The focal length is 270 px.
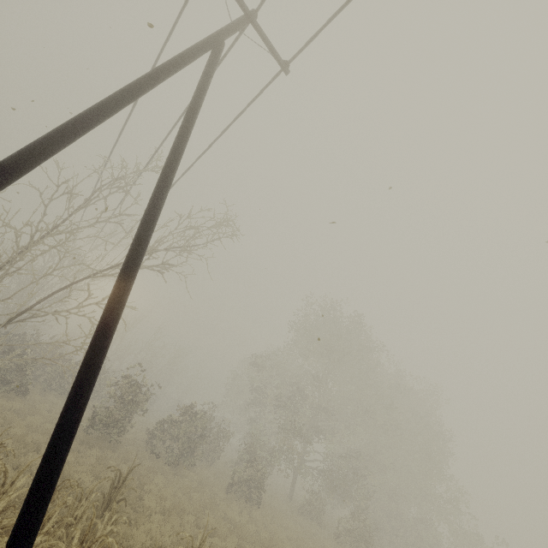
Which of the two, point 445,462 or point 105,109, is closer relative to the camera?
point 105,109

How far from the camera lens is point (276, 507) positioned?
1900 centimetres

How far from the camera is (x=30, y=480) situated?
8.41m

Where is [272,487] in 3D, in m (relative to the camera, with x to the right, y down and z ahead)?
(-0.12, 20.24, 25.95)

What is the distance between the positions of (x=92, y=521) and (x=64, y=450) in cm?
292

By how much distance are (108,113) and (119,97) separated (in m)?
0.36

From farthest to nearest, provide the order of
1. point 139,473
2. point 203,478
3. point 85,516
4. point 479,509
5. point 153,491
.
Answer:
1. point 479,509
2. point 203,478
3. point 139,473
4. point 153,491
5. point 85,516

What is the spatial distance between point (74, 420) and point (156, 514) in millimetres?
9911

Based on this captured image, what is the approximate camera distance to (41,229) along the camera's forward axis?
8359mm

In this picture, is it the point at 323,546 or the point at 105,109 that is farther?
the point at 323,546

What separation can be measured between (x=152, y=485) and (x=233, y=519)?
4.24m

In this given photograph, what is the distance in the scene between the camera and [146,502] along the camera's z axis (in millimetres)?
10016

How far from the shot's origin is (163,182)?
15.3 feet

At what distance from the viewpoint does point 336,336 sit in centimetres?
2591

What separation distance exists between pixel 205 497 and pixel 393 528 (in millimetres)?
18235

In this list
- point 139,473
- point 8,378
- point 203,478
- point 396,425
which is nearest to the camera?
point 139,473

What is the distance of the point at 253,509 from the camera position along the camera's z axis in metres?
15.6

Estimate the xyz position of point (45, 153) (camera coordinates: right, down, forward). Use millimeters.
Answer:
(-3104, -1636, 3727)

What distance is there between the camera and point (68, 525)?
635 centimetres

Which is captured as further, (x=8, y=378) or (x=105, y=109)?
(x=8, y=378)

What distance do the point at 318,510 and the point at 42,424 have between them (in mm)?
18637

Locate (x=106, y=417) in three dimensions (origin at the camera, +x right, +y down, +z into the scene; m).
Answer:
(-8.72, 7.47, 14.27)

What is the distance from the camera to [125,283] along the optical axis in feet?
13.4
